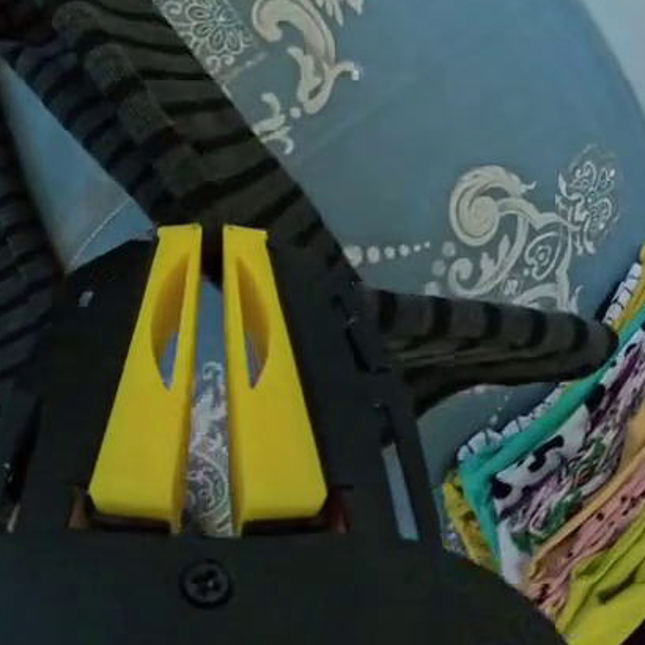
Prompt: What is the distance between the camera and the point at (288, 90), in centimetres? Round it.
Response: 39cm

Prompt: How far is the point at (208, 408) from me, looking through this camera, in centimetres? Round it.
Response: 40cm

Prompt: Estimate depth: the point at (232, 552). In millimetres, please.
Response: 54mm

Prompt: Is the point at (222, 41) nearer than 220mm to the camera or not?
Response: no

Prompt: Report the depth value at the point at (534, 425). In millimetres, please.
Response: 450mm

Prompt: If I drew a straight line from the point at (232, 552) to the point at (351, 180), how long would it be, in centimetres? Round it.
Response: 40cm

